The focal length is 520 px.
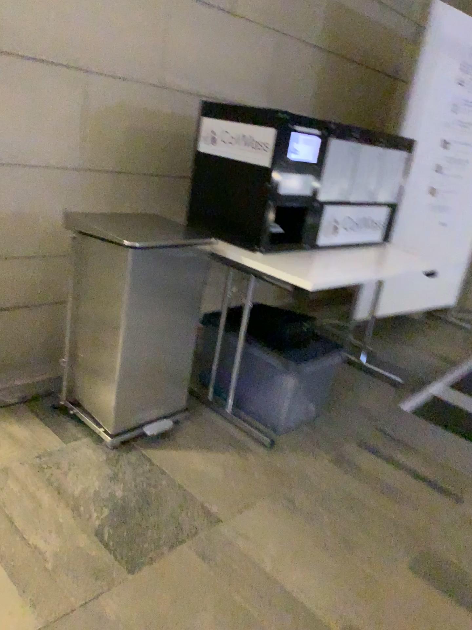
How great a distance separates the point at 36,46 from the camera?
6.38 ft

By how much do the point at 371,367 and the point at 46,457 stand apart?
1923 mm

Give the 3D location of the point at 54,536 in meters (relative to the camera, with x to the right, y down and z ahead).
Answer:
(-0.51, 0.64, 1.45)

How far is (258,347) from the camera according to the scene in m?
2.22

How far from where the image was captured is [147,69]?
7.50 ft

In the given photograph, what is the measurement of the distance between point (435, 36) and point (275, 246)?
6.42 ft

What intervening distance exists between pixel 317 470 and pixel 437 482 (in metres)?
0.48

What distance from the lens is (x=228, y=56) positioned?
2576mm

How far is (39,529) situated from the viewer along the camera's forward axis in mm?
1469

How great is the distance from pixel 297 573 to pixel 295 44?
259 centimetres

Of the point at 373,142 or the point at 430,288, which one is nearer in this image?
the point at 373,142

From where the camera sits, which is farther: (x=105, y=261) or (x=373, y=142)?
(x=373, y=142)

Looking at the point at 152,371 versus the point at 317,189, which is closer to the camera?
the point at 152,371

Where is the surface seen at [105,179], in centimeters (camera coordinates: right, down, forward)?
(-58, -58, 233)

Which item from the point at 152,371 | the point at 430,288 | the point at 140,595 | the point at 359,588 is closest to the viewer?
the point at 140,595

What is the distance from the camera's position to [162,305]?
5.85 feet

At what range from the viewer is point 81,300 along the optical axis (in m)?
2.02

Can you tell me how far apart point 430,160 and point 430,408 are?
4.75 feet

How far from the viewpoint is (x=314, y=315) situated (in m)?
3.75

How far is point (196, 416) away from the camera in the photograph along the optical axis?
2225 mm

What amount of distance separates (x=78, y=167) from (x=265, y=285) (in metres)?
1.59

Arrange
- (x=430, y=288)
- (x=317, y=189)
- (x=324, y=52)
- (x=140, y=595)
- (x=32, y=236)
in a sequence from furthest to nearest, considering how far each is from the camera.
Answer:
(x=430, y=288), (x=324, y=52), (x=32, y=236), (x=317, y=189), (x=140, y=595)

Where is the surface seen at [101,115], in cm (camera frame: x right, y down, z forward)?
(-57, -82, 221)
